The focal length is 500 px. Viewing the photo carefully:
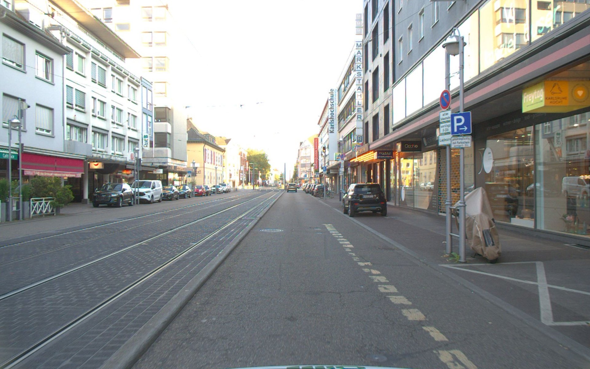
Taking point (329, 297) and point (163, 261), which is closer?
point (329, 297)

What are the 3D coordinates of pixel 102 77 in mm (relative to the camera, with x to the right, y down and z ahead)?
(-17003, -9002, 44040)

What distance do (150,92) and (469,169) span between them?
152ft

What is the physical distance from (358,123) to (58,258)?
38.4 m

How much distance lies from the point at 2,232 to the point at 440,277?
51.5 feet

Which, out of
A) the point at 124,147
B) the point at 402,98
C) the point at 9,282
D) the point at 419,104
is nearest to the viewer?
the point at 9,282

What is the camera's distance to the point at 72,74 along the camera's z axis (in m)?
37.8

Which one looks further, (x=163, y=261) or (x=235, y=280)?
(x=163, y=261)

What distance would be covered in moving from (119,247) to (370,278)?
6276 millimetres

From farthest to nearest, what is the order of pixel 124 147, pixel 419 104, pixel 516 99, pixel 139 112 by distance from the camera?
pixel 139 112 → pixel 124 147 → pixel 419 104 → pixel 516 99

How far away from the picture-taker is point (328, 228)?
17338 millimetres

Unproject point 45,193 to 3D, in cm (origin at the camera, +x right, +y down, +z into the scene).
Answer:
(-1324, 44, 2644)

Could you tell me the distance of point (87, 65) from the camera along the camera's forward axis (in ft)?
132

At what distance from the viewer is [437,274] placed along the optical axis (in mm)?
8663

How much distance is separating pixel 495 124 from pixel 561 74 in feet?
20.5

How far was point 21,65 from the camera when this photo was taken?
30289 millimetres

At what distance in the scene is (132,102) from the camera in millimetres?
52060

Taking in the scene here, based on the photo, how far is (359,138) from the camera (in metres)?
46.2

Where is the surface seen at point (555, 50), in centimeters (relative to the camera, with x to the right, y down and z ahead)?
(497, -243, 942)

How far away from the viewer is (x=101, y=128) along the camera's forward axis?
4368 centimetres

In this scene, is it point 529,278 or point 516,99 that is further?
point 516,99

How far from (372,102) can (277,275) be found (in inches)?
1313

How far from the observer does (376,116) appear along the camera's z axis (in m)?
40.0
